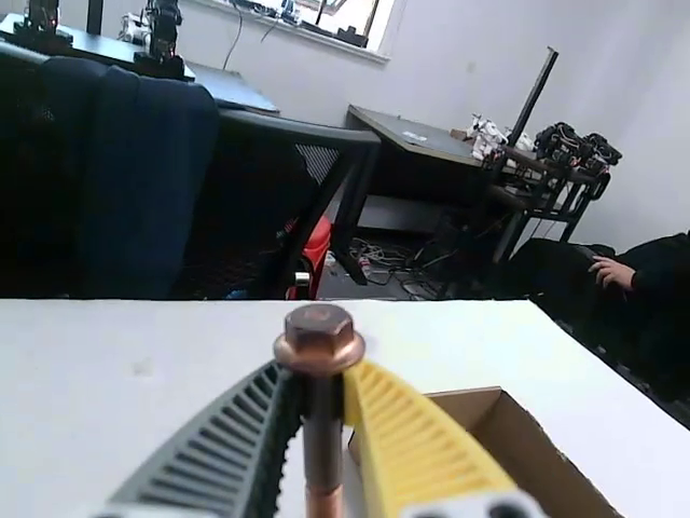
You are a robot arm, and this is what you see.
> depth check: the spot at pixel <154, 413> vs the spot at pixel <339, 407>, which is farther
the spot at pixel <154, 413>
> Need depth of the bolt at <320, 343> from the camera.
11 cm
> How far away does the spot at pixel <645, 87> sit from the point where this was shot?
241 cm
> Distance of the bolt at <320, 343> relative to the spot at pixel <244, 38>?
236 cm
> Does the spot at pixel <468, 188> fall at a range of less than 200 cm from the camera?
no
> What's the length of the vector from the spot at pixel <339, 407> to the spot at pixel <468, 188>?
262 cm
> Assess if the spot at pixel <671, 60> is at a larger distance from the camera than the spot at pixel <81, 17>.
yes
